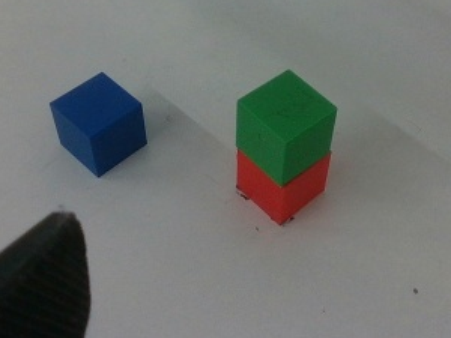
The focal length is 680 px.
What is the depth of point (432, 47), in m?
0.659
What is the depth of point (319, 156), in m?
0.492
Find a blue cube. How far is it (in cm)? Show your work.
Location: (99, 119)
Edge pixels: (75, 87), (124, 158)
Apparent size = sqrt((124 - 75)^2 + (158 - 87)^2) = 86 px
Actual size ≈ 6.8 cm
Depth = focal length * actual size / apparent size = 680 * 6.8 / 86 = 53.8 cm
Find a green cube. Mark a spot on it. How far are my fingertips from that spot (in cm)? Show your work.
Where the fingertips would meet: pixel (296, 264), depth ≈ 11.9 cm
Green cube: pixel (286, 114), depth ≈ 45.8 cm
Forward = object depth - fingertip depth = 45.8 - 11.9 = 33.9 cm
Right of the fingertips ≈ 1.2 cm
Down from the fingertips ≈ -1.0 cm
Straight-line distance = sqrt(forward^2 + right^2 + down^2) = sqrt(33.9^2 + 1.2^2 + (-1.0)^2) = 33.9 cm
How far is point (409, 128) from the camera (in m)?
0.588
